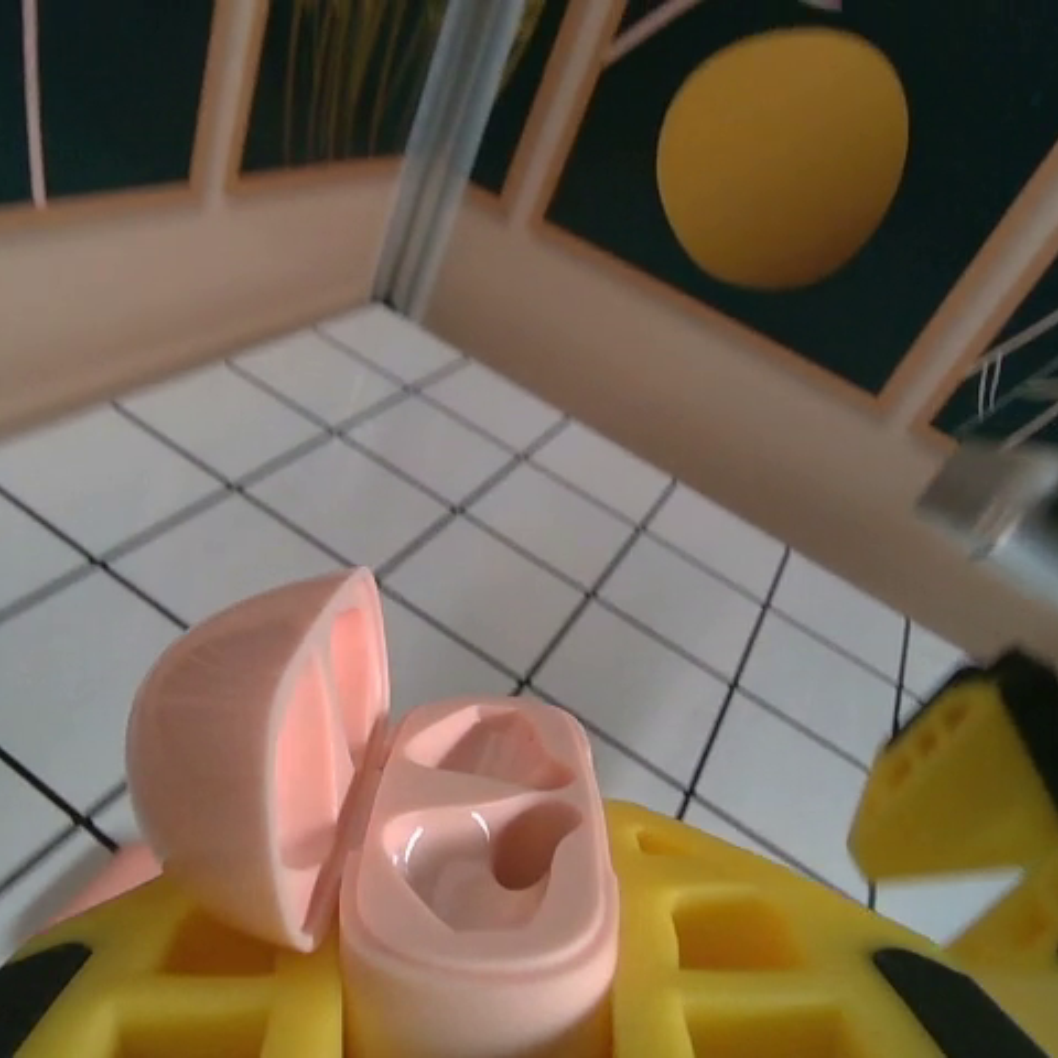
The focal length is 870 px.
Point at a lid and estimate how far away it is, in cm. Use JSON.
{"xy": [258, 715], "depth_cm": 6.5}
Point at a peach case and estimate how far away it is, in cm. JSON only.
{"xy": [444, 832], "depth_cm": 7.4}
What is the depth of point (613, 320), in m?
0.741
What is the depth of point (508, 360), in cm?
80.3
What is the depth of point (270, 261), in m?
0.647
